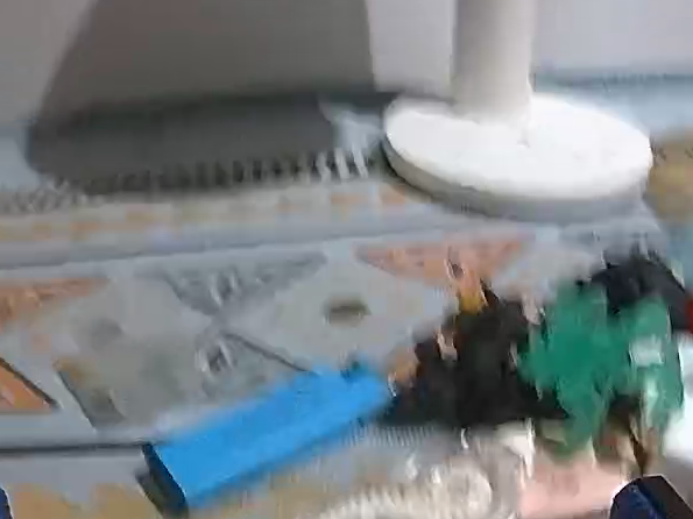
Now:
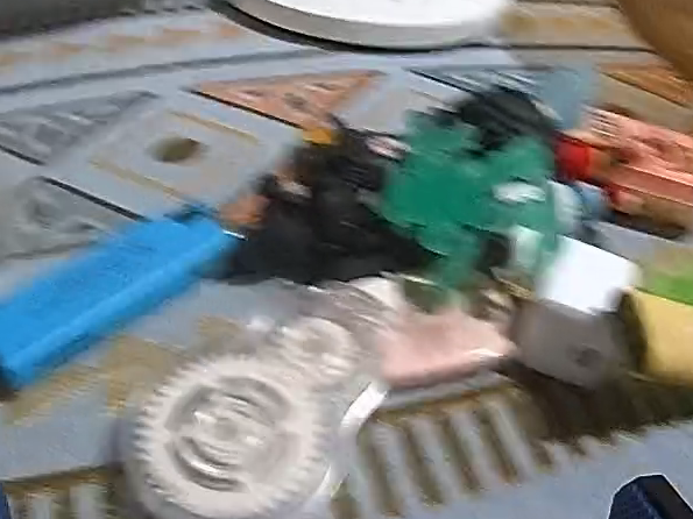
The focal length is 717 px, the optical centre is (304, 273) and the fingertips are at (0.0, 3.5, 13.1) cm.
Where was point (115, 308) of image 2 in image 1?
[281, 448]
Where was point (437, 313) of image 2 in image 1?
[568, 465]
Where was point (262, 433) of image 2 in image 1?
out of view
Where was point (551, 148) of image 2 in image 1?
[679, 310]
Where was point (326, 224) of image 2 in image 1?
[473, 383]
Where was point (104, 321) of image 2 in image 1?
[271, 459]
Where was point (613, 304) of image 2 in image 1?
out of view
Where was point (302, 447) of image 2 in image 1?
out of view
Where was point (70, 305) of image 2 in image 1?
[237, 441]
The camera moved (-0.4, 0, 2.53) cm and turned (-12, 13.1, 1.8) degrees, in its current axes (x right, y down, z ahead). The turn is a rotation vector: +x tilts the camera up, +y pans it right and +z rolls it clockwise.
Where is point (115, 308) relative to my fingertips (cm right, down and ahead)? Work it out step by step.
In image 1: (281, 448)
Lens distortion: small
Without the rotation = (281, 448) rotated by (12, -13.1, -1.8) degrees = (119, 300)
Disparity in y = 300 - 308 = -8 px, too small to triangulate
Depth by eye: about 18.3 cm
Right of the camera = (x - centre x) * depth / focal length = (115 - 304) * 18.3 / 717 = -4.8 cm
Down from the camera = (y - centre y) * depth / focal length = (308 - 273) * 18.3 / 717 = 0.9 cm
From the fingertips = (right, down, depth) - fingertips = (-4.8, 0.9, 18.3) - (0.0, 3.5, 13.1) = (-4.8, -2.6, 5.2) cm
Is that point where the fingertips would close? no
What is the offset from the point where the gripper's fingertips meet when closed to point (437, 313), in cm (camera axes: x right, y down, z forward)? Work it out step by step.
In image 1: (568, 465)
Lens distortion: too large to triangulate
Depth by eye: about 18.7 cm
Right of the camera = (x - centre x) * depth / focal length = (437 - 304) * 18.7 / 717 = 3.5 cm
Down from the camera = (y - centre y) * depth / focal length = (313 - 273) * 18.7 / 717 = 1.0 cm
From the fingertips = (right, down, depth) - fingertips = (3.5, 1.0, 18.7) - (0.0, 3.5, 13.1) = (3.5, -2.5, 5.6) cm
Is that point where the fingertips would close? no
